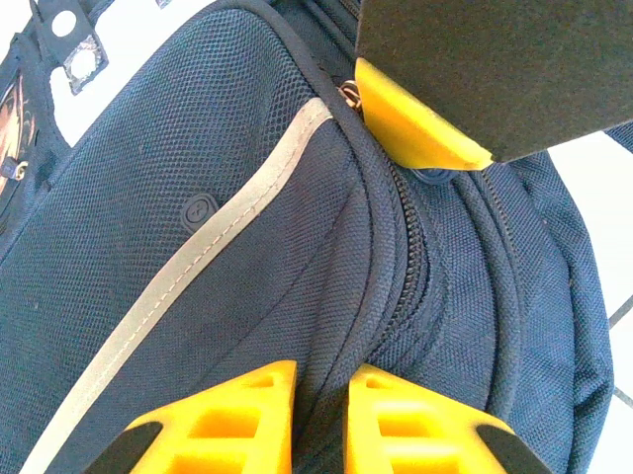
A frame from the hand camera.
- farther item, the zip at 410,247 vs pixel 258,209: Pixel 258,209.
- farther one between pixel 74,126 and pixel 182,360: Pixel 74,126.
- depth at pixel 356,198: 89 mm.
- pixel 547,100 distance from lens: 60 mm.
